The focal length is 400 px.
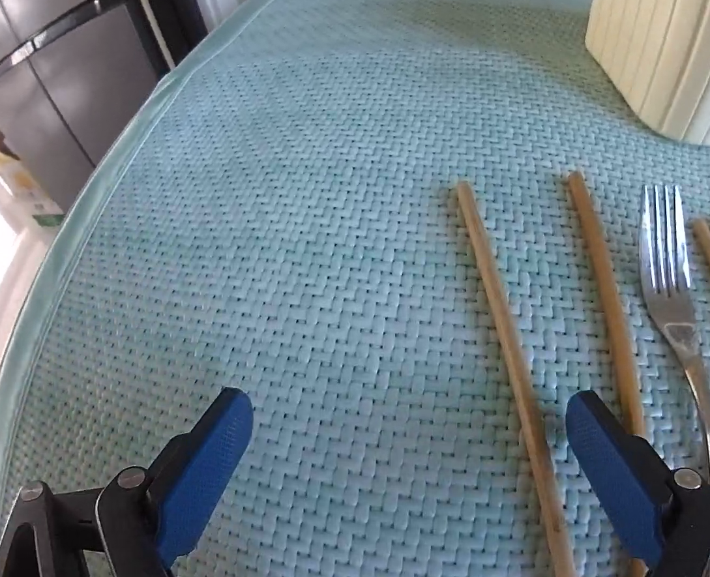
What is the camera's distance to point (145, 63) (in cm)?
63.1

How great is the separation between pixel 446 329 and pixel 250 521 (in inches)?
3.51

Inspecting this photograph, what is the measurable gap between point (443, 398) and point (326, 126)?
143 millimetres

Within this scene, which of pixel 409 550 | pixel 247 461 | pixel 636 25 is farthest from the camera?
pixel 636 25

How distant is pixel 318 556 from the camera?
0.325 ft

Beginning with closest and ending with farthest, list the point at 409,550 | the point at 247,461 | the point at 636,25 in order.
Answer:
1. the point at 409,550
2. the point at 247,461
3. the point at 636,25

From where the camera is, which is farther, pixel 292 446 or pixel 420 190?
pixel 420 190

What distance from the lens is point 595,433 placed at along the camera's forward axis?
3.22 inches

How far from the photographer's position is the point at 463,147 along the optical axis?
0.169 meters

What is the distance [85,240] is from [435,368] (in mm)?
194

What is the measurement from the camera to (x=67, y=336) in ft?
0.513

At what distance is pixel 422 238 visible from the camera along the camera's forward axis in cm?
14.8

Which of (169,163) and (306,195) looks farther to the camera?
(169,163)

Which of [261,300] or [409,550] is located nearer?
[409,550]

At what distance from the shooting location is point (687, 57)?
11.3cm

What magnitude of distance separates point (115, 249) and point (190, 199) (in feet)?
0.155

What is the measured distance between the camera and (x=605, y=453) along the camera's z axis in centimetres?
7.6

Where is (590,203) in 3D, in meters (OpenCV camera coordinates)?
(0.093, -0.034, 0.138)

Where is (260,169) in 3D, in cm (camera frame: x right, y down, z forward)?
(-4.6, -5.6, 18.3)

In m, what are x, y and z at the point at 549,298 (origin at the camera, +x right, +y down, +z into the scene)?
(0.066, 0.004, 0.126)

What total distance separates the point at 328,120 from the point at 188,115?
102 millimetres

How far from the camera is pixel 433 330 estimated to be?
0.129 m

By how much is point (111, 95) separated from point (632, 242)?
0.979m
